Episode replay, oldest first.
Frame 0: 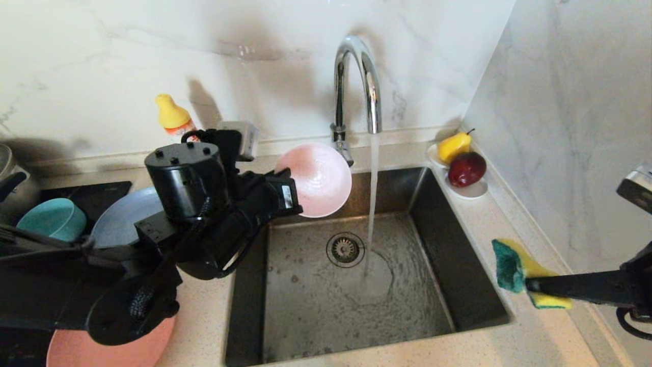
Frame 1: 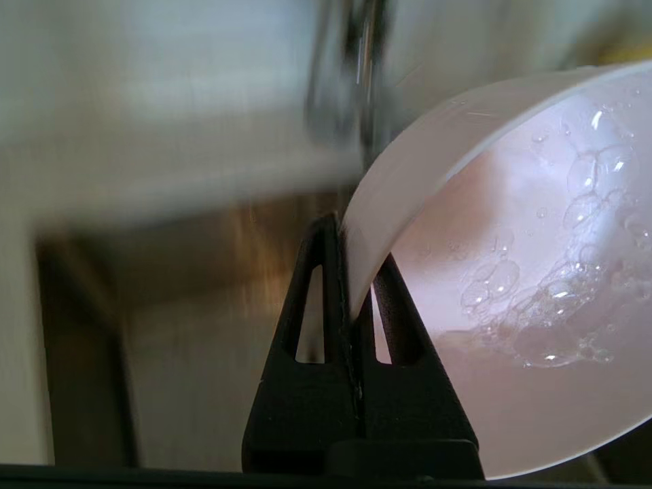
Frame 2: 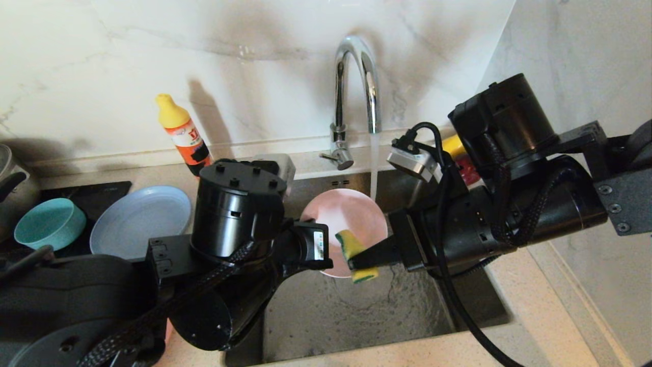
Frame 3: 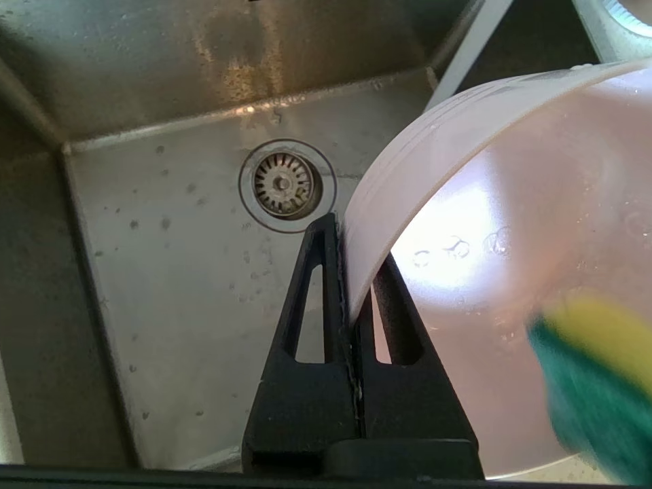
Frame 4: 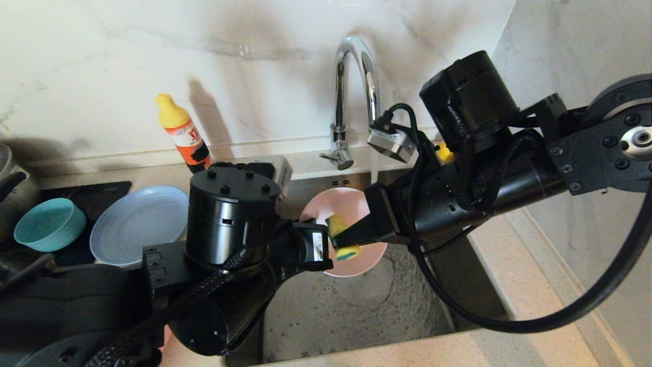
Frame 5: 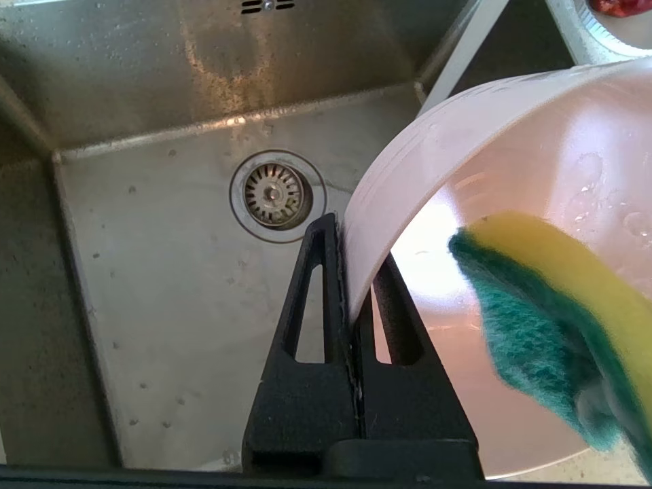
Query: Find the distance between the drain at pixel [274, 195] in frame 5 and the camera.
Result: The drain at pixel [274, 195] in frame 5 sits about 0.536 meters away.
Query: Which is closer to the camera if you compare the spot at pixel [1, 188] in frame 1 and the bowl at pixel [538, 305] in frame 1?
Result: That's the bowl at pixel [538, 305] in frame 1.
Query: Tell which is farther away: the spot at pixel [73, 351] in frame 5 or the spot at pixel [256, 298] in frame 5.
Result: Farther: the spot at pixel [256, 298] in frame 5
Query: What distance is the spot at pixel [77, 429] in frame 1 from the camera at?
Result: About 0.269 meters from the camera.
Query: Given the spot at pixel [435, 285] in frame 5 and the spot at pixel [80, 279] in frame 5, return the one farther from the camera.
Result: I think the spot at pixel [80, 279] in frame 5.
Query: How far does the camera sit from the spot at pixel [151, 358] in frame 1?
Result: Estimated at 0.467 meters.
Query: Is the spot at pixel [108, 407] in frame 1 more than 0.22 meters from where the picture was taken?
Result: yes
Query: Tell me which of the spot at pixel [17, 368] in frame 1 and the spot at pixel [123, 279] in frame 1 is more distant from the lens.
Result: The spot at pixel [123, 279] in frame 1 is the more distant one.
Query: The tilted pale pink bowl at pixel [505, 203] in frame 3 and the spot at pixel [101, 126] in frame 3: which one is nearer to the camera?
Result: The nearer one is the tilted pale pink bowl at pixel [505, 203] in frame 3.
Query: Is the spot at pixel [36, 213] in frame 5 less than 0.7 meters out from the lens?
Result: yes
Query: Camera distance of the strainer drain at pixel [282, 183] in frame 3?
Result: The camera is 0.533 meters from the strainer drain at pixel [282, 183] in frame 3.
